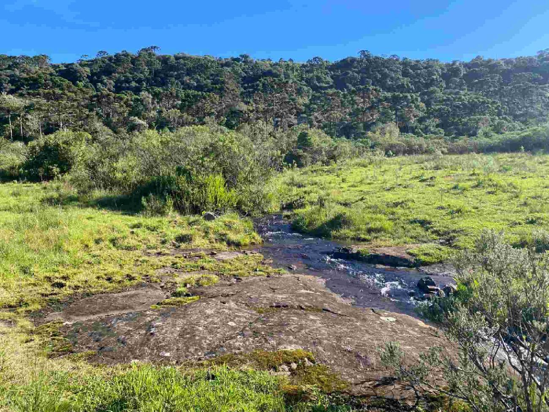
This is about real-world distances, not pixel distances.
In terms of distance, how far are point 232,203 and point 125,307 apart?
1246cm

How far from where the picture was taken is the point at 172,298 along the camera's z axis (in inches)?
324

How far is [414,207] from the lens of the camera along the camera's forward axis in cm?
1853

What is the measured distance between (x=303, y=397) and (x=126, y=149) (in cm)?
2936

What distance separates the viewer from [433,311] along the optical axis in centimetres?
820

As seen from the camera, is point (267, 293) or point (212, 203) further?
point (212, 203)

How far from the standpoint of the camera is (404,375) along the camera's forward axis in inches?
173

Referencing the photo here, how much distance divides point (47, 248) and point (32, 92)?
3216 inches

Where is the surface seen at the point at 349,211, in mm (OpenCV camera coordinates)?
(4209, 330, 17938)

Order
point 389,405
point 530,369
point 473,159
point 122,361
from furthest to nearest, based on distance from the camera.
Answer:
point 473,159, point 122,361, point 389,405, point 530,369

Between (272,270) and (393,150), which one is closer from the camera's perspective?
(272,270)

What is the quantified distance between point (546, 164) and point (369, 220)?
76.7 feet

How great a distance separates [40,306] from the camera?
24.8 ft

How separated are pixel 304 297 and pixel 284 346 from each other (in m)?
2.81

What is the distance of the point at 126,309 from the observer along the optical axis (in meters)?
7.47

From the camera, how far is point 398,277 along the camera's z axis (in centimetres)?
1102

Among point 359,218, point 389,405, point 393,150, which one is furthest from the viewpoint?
point 393,150

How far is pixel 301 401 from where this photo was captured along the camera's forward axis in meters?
4.17

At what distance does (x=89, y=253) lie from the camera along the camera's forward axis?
1091 centimetres

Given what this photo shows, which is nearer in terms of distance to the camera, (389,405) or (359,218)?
(389,405)

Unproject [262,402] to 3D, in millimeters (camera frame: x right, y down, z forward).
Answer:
(-139, 2351, 3838)

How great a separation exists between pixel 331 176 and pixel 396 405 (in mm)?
29557

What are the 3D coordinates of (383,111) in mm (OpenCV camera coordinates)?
(26147, -22556, 76938)
